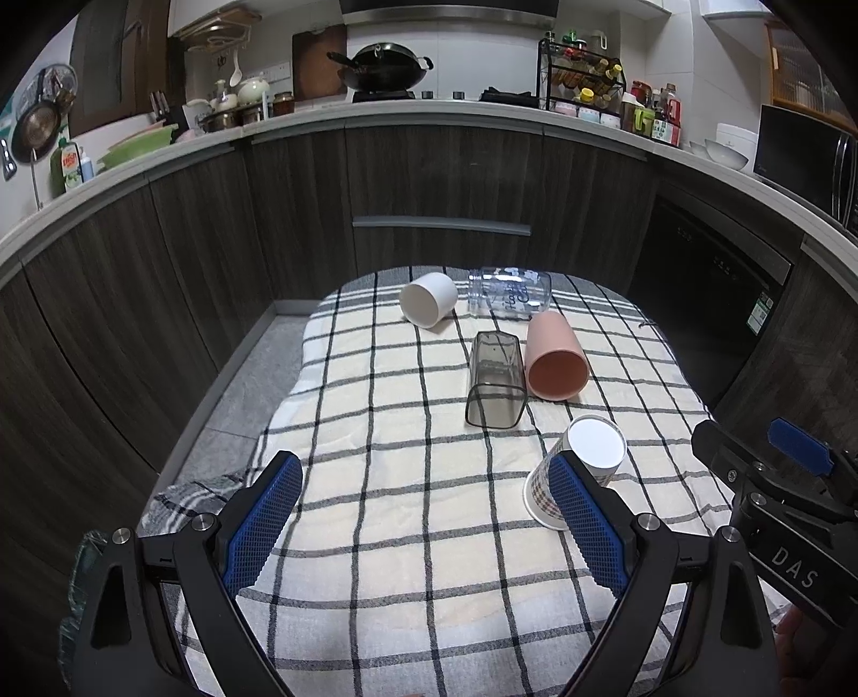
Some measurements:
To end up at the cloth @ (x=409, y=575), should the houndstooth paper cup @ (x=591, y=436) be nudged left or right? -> Left.
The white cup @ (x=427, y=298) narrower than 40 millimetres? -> No.
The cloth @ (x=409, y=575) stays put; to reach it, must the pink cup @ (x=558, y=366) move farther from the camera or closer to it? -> Closer.
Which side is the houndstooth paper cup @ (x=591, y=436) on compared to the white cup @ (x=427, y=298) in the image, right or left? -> Right.
